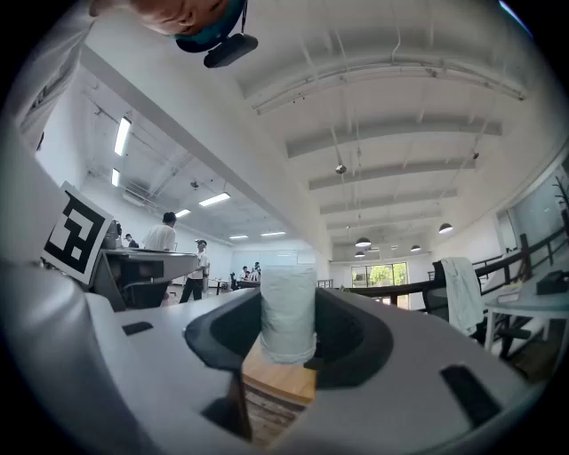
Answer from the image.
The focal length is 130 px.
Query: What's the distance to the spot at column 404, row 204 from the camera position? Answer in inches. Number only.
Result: 162.9
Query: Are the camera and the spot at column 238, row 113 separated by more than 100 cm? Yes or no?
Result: yes
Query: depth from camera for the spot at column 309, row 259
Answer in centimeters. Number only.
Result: 600.0
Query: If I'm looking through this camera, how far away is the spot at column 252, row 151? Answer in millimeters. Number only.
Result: 1662
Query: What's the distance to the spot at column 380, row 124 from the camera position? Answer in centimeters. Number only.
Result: 190.5
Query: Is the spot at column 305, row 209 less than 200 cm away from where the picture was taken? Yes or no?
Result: no
